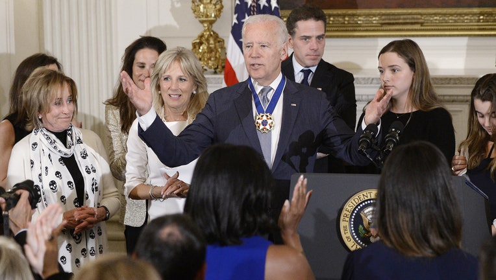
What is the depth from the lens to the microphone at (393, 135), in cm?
580.5
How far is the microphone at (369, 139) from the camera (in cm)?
596.1
